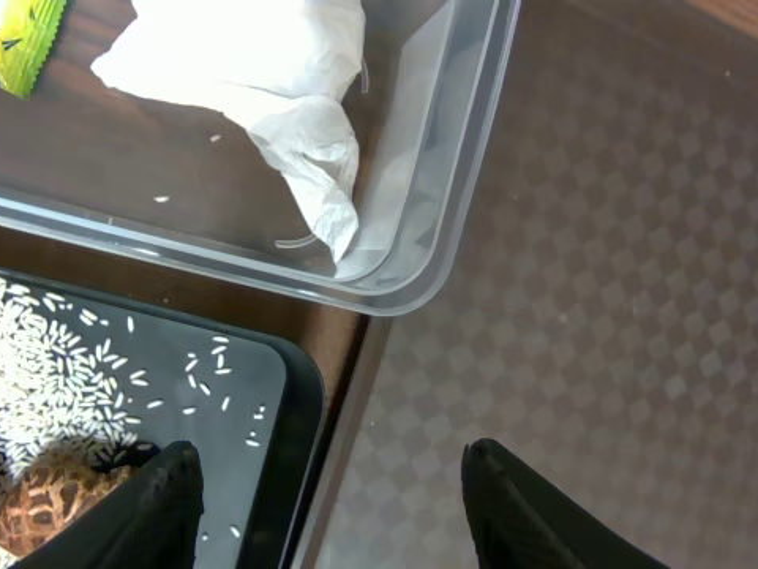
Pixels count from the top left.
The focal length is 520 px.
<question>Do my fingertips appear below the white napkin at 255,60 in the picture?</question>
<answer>yes</answer>
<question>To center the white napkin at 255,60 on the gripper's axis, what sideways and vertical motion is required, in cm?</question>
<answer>3.1 cm left and 6.3 cm up</answer>
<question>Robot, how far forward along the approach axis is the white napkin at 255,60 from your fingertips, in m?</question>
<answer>0.152 m</answer>
